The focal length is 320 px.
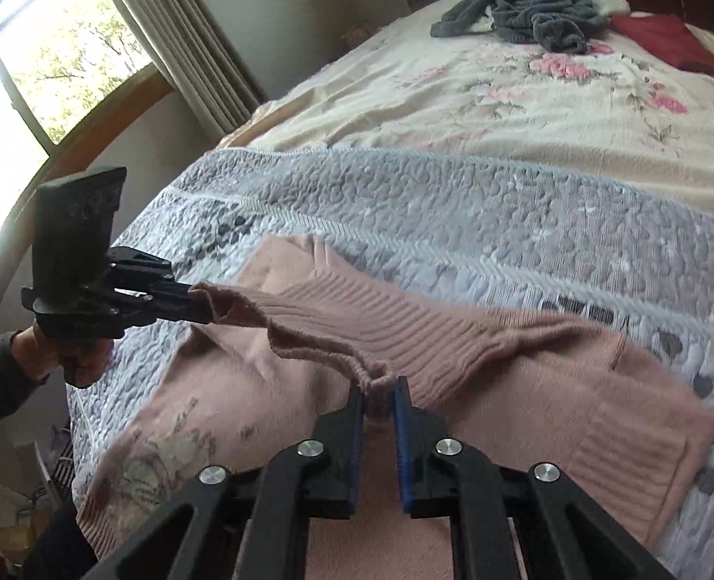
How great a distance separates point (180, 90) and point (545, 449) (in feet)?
5.03

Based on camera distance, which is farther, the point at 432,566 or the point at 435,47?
the point at 435,47

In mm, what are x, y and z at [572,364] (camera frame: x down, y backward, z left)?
(50, -179, -147)

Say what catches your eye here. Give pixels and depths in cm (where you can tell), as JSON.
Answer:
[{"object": "sweater", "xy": [586, 382], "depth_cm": 16.5}, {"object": "window", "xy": [24, 86]}]

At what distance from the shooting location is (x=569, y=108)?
14.84 inches

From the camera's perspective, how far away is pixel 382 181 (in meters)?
0.43

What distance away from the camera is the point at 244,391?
0.29 m

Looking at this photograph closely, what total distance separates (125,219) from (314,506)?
60.97 inches

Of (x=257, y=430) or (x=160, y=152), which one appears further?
(x=160, y=152)

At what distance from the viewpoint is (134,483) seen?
0.822ft

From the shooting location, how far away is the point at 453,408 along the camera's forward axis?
19.0 cm

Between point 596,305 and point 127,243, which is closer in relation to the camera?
point 596,305

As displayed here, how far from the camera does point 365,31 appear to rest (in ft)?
4.46

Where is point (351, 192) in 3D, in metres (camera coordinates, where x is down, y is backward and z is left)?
(-0.138, -0.439, 0.009)

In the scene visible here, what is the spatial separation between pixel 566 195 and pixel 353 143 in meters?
0.35

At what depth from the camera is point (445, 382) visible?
195 mm

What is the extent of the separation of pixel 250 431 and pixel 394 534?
6.22 inches

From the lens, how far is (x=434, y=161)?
0.40 m
